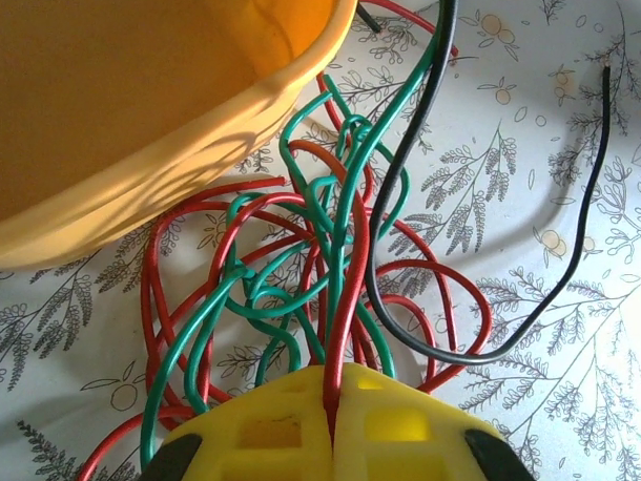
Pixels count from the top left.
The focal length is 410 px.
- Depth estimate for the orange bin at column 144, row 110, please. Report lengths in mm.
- 158 millimetres
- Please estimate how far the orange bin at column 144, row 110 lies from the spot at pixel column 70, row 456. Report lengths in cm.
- 12.3 centimetres
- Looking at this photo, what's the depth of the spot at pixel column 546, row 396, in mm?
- 166 millimetres
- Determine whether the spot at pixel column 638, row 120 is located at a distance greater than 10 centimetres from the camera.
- yes
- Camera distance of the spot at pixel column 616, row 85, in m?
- 0.216 metres
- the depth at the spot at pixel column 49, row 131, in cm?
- 14.9 centimetres
